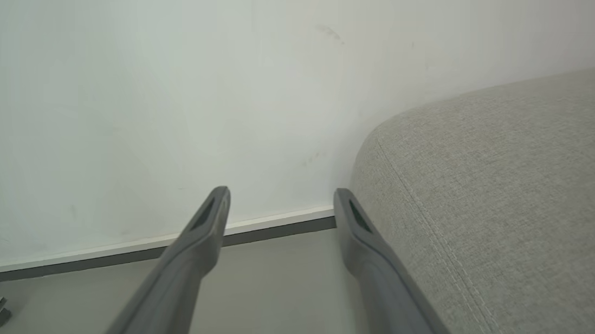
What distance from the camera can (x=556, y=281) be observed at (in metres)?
0.141

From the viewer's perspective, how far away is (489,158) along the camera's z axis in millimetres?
224

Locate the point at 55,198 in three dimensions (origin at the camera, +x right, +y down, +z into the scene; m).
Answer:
(-0.554, 0.071, 0.552)

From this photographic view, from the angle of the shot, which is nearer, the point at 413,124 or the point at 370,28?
the point at 413,124

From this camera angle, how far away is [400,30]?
0.422 meters

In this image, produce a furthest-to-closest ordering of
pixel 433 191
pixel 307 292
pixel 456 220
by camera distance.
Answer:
pixel 307 292 → pixel 433 191 → pixel 456 220

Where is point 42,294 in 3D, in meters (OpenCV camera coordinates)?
(-0.697, 0.347, 0.634)

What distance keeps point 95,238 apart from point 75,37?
49.0 centimetres

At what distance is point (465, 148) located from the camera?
0.245 m

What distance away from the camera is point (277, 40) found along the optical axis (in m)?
0.418

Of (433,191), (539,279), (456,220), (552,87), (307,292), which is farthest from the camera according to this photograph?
(307,292)

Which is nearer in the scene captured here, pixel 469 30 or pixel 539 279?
pixel 539 279

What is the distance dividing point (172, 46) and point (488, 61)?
52.8 centimetres

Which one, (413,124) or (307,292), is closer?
(413,124)

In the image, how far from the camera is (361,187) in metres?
0.334

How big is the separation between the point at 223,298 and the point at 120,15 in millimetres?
552

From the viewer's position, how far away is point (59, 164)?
50.6 centimetres

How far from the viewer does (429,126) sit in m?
0.295

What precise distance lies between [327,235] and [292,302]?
0.607 feet

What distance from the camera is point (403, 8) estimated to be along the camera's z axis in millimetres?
407

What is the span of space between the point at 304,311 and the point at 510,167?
1.413 ft

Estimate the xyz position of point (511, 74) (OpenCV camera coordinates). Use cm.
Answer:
(37.5, -16.3, 47.1)

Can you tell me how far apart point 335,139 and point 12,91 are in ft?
1.948
